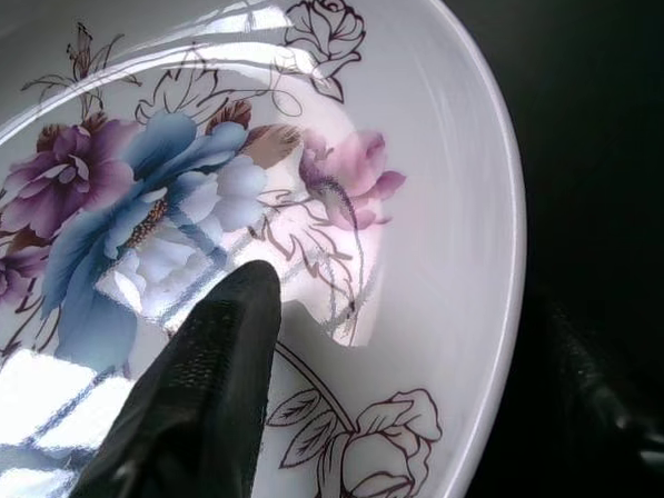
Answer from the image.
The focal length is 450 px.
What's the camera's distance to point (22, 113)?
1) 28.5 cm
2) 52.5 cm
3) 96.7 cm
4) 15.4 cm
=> 4
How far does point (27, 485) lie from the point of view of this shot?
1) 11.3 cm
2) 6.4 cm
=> 1
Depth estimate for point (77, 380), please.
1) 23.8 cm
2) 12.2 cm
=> 2
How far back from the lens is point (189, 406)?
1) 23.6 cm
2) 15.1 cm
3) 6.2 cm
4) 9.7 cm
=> 3
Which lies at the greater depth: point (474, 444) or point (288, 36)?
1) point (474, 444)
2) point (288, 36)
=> 2
